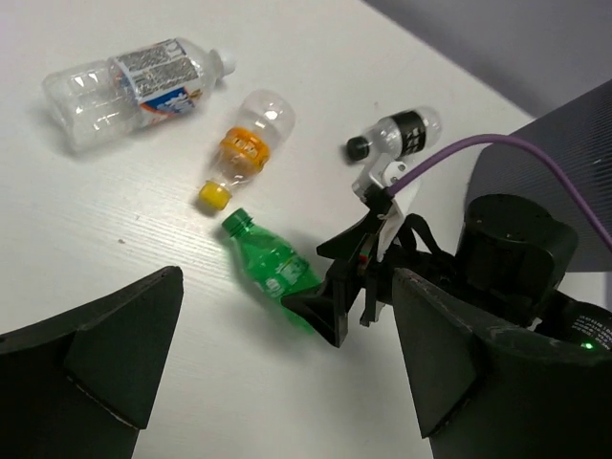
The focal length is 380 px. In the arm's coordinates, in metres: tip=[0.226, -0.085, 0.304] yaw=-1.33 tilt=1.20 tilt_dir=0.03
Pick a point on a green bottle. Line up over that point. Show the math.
Green bottle: pixel (271, 262)
Spot straight below the gripper: (166, 310)
Gap right in the picture ≈ 0.091 m
Gap up in the picture ≈ 0.051 m
Picture right, in the arm's axes = (cos(yaw), sin(yaw)) = (cos(-1.33), sin(-1.33)) = (0.238, -0.971)
Picture up, in the arm's axes = (-sin(yaw), cos(yaw)) = (0.971, 0.238)
Move = gap right × picture right + gap up × picture up = 0.091 × (0.238, -0.971) + 0.051 × (0.971, 0.238) = (0.071, -0.076) m
Target = tip + move = (0.226, -0.085) + (0.071, -0.076) = (0.297, -0.161) m
Length of the move = √(0.071² + (-0.076)²) = 0.104 m
Lined up to begin with (within 0.02 m)? 0.104 ≥ 0.02, so no
